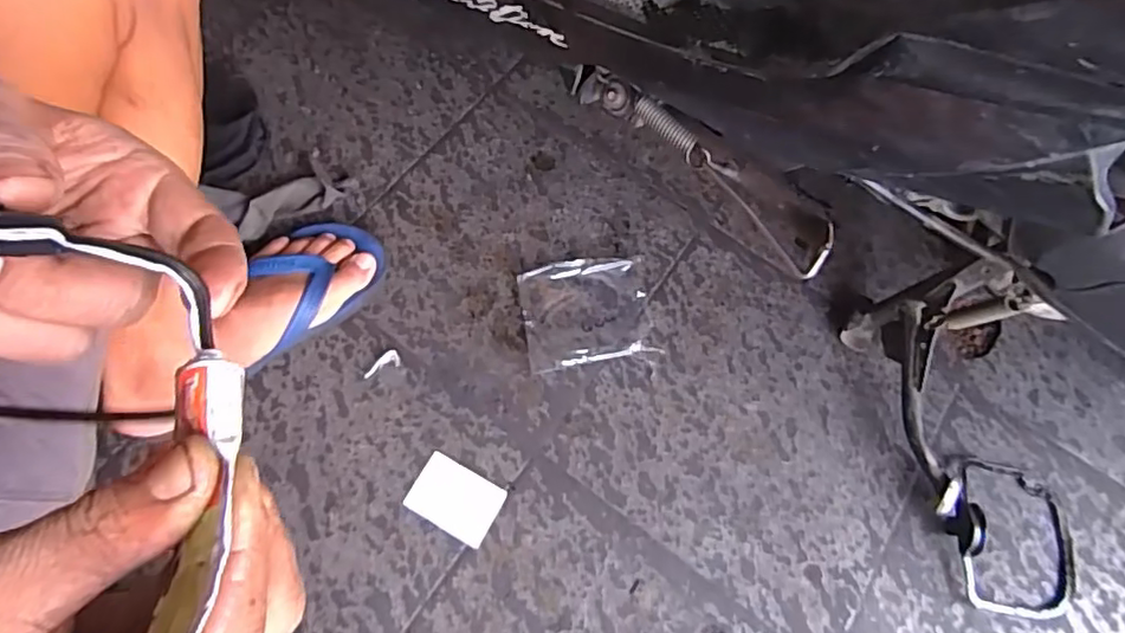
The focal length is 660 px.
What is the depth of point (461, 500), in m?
0.58
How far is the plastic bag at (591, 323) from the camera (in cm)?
66.0
